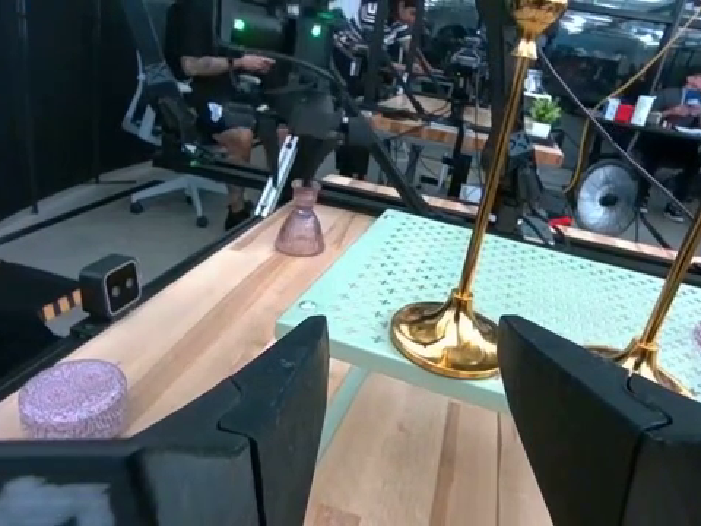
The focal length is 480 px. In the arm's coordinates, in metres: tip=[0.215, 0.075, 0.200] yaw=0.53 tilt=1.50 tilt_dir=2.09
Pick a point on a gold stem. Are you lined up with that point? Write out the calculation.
Gold stem: pixel (684, 253)
Going straight down, the gripper lands: below the picture
Error right in the picture ≈ 0.133 m
Error up in the picture ≈ 0.108 m
Picture right, in the arm's axes = (cos(yaw), sin(yaw)) = (cos(0.53), sin(0.53)) = (0.863, 0.506)
Picture up, in the arm's axes = (-sin(yaw), cos(yaw)) = (-0.506, 0.863)
Move = error right × picture right + error up × picture up = 0.133 × (0.863, 0.506) + 0.108 × (-0.506, 0.863) = (0.060, 0.161) m
New position = tip + move = (0.215, 0.075) + (0.060, 0.161) = (0.275, 0.236) m
Length of the move = √(0.060² + 0.161²) = 0.172 m
Lined up (within 0.02 m)? 0.172 ≥ 0.02, so no
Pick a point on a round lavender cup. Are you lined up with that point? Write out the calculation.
Round lavender cup: pixel (75, 396)
Going straight down, the gripper lands: below the picture
Error right in the picture ≈ -0.192 m
Error up in the picture ≈ 0.153 m
Picture right, in the arm's axes = (cos(yaw), sin(yaw)) = (cos(0.53), sin(0.53)) = (0.863, 0.506)
Picture up, in the arm's axes = (-sin(yaw), cos(yaw)) = (-0.506, 0.863)
Move = error right × picture right + error up × picture up = -0.192 × (0.863, 0.506) + 0.153 × (-0.506, 0.863) = (-0.243, 0.035) m
New position = tip + move = (0.215, 0.075) + (-0.243, 0.035) = (-0.028, 0.110) m
Length of the move = √((-0.243)² + 0.035²) = 0.246 m
Lined up (within 0.02 m)? 0.246 ≥ 0.02, so no
